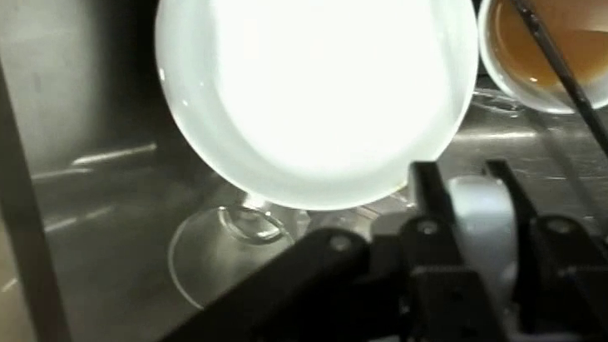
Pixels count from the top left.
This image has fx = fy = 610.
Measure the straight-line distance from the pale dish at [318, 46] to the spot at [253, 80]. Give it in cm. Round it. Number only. 4
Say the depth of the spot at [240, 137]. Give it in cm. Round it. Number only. 32
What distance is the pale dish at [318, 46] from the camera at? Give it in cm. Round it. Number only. 30
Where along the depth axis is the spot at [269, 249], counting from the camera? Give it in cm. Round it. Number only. 41
